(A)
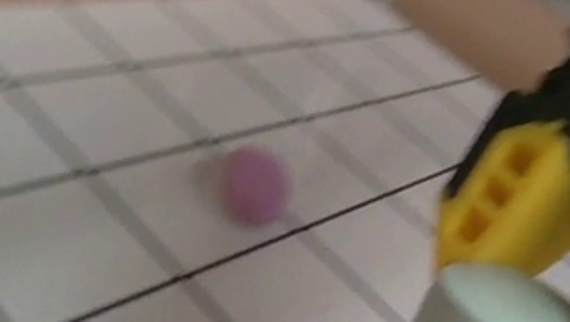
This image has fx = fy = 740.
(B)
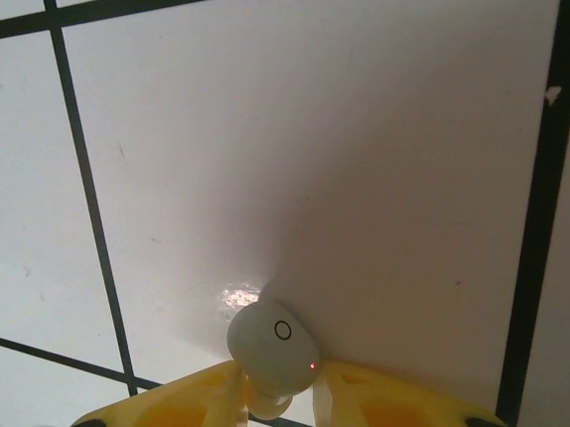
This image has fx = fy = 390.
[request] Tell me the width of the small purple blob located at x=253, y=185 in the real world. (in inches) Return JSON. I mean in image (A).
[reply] {"answer_in": 2}
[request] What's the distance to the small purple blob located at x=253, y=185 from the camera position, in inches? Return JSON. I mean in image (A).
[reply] {"answer_in": 19}
